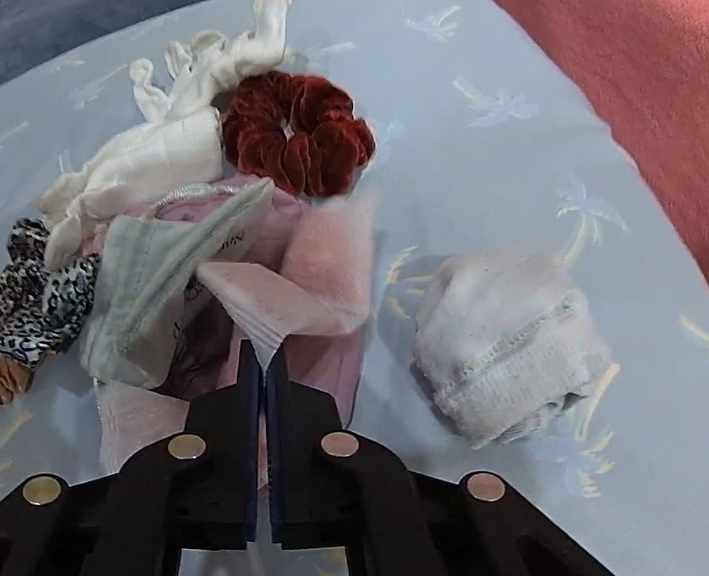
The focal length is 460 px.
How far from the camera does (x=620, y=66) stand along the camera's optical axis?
320 millimetres

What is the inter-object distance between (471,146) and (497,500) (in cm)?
18.6

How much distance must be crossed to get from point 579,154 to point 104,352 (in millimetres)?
238

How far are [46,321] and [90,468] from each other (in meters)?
0.064

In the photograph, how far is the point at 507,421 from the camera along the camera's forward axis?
126mm

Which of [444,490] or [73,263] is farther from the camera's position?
[73,263]

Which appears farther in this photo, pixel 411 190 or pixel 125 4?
pixel 125 4

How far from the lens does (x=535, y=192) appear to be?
0.204m

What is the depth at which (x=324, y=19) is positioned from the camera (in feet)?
0.953

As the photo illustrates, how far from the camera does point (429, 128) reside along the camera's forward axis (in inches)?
8.99

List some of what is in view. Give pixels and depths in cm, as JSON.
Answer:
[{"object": "rolled white sock", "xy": [500, 341], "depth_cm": 12.9}, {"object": "leopard-print scrunchie", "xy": [37, 296], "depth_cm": 16.2}, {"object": "dark red velvet scrunchie", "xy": [299, 139], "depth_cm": 19.5}, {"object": "pink cloth", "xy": [329, 258], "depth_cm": 16.2}, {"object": "grey sock", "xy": [164, 281], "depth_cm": 14.9}]

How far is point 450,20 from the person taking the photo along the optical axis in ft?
0.913

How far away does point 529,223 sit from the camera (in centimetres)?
19.7

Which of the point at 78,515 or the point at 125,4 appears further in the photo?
the point at 125,4

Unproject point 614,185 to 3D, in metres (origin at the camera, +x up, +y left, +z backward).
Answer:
(0.046, -0.133, -0.203)

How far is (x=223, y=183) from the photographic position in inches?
7.76

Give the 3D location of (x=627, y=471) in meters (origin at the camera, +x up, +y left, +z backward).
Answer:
(-0.070, -0.106, -0.143)

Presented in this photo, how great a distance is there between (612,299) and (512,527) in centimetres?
14.2
